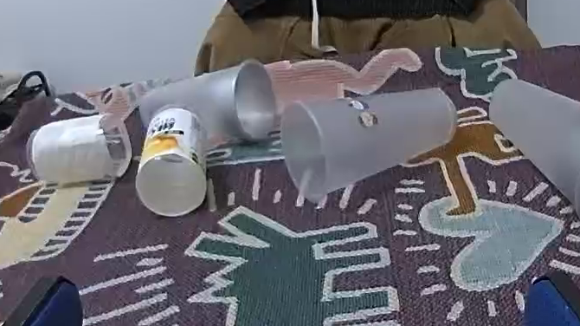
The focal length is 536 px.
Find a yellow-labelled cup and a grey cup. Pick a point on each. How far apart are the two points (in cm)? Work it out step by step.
Yellow-labelled cup: at (171, 160), depth ≈ 44.5 cm
Grey cup: at (221, 98), depth ≈ 54.4 cm
Gap across the image ≈ 6.3 cm
Depth gap = 54.4 − 44.5 = 9.9 cm
Distance = √(gap across the image² + depth gap²) = √(6.3² + 9.9²) = 11.7 cm
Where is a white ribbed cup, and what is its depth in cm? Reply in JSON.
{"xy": [75, 147], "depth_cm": 51.5}
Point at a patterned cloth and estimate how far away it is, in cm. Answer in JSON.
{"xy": [294, 309], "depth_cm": 34.2}
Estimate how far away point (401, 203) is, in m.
0.439
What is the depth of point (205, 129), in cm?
55.5
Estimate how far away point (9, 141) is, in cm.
63.0
